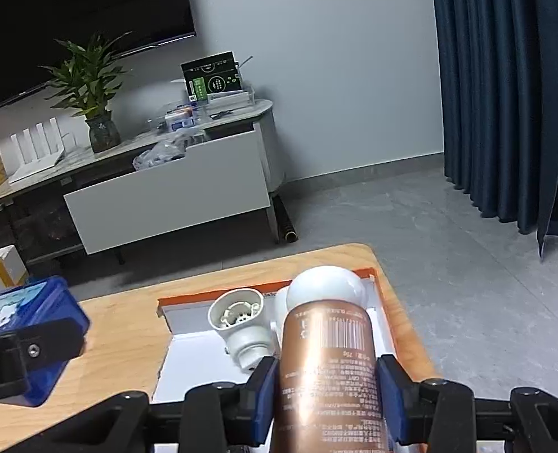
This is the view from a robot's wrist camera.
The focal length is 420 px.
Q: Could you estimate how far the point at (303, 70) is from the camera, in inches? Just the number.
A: 59.1
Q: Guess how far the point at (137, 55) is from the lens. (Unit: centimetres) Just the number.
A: 141.3
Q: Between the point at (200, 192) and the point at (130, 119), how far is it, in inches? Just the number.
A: 22.8
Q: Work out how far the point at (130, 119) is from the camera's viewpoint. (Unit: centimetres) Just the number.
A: 151.8
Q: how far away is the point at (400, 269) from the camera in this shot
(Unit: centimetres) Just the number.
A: 113.3
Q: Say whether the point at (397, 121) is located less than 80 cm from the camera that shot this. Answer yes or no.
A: no
